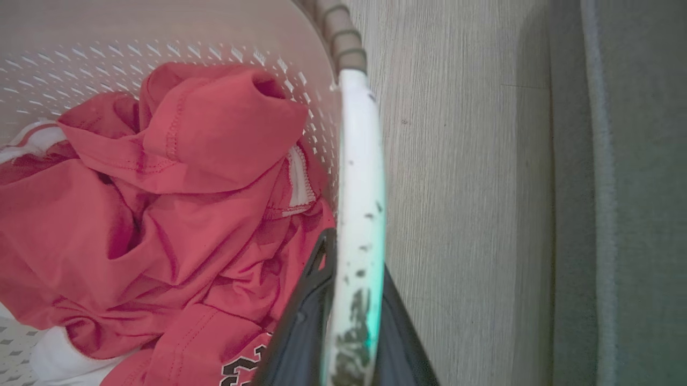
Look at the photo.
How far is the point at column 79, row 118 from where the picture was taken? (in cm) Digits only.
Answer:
17.6
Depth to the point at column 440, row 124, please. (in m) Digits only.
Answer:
0.290
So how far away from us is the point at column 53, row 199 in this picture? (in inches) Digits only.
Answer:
6.7
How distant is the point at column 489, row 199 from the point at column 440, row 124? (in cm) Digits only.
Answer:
9.4
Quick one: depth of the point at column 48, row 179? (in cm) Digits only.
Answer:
17.4
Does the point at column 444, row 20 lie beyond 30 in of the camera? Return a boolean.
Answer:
False
